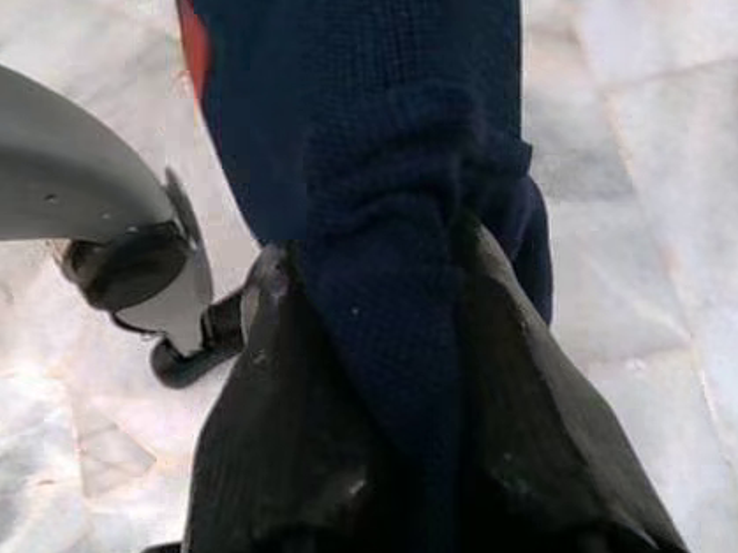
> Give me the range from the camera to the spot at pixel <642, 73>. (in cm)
86.3 cm.
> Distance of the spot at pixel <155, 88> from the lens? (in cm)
91.8 cm.
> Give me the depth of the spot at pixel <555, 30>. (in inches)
35.3 in.
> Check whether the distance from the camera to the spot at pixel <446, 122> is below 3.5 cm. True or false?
False.
